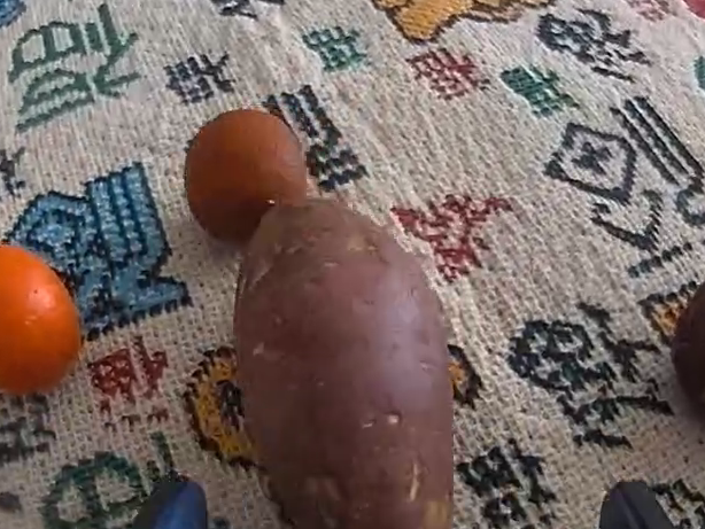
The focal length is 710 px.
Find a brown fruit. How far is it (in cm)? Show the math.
Location: (245, 164)
Opposite edges: (190, 206), (293, 135)
Apparent size = √((293 - 190)² + (206 - 135)²) = 125 px
True size ≈ 2.8 cm
Depth = focal length × true size / apparent size = 710 × 2.8 / 125 = 15.9 cm
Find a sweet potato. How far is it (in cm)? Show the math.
Location: (340, 329)
Opposite edges: (254, 445), (451, 426)
Apparent size = √((451 - 254)² + (445 - 426)²) = 198 px
True size ≈ 3.4 cm
Depth = focal length × true size / apparent size = 710 × 3.4 / 198 = 12.2 cm
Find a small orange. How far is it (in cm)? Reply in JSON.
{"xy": [15, 325], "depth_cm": 12.9}
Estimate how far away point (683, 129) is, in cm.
20.4
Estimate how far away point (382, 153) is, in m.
0.189
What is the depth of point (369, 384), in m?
0.110
